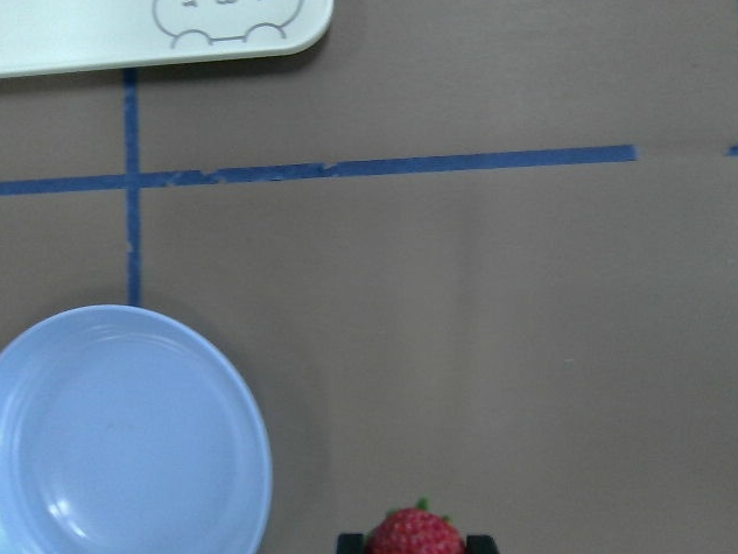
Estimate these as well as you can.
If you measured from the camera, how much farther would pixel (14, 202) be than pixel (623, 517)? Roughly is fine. 5 centimetres
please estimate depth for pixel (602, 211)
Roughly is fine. 33 centimetres
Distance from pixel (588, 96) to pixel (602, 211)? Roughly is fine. 7 centimetres
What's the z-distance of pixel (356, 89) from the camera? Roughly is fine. 35 centimetres
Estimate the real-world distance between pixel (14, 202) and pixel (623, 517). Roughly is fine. 45 centimetres
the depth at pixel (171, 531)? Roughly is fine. 35 centimetres
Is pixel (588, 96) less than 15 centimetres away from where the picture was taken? No
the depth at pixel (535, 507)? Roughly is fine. 33 centimetres
